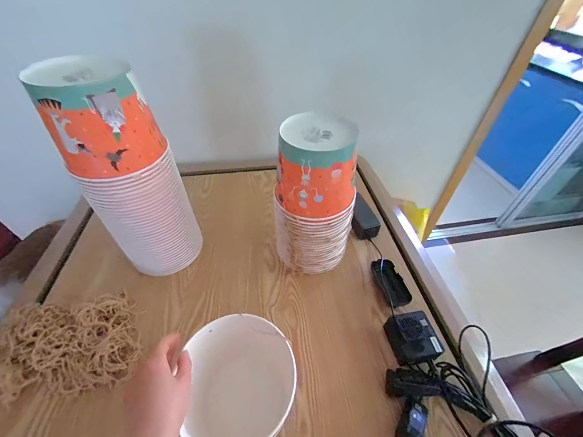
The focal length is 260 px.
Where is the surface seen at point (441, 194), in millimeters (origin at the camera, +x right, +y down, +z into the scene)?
(831, -132, 1461)

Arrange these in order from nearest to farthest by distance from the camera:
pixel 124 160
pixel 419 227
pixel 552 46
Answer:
pixel 124 160, pixel 419 227, pixel 552 46

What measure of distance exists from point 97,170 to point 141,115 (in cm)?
10.6

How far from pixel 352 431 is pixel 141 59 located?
100.3 cm

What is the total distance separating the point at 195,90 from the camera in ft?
2.684

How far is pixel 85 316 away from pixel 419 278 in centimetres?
67.8

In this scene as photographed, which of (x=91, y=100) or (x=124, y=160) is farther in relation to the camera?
(x=124, y=160)

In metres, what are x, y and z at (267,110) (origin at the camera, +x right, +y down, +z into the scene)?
(-0.077, -0.346, 0.842)

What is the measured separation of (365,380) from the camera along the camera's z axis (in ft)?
1.517

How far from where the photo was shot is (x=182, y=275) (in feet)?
1.936

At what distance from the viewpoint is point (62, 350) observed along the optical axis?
1.463 feet

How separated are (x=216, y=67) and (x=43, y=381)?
833 mm

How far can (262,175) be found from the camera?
831 millimetres

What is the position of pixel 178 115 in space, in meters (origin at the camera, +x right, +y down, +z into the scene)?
(-0.358, -0.327, 0.831)

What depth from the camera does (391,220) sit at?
2.341ft

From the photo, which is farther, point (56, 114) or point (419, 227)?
point (419, 227)

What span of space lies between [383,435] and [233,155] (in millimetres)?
816

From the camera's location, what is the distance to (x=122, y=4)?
2.266ft

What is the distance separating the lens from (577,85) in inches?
53.32

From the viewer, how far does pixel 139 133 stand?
403 mm

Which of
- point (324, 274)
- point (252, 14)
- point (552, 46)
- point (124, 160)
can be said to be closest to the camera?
point (124, 160)

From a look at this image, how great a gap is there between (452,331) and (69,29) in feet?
3.660

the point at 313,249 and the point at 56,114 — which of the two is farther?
the point at 313,249
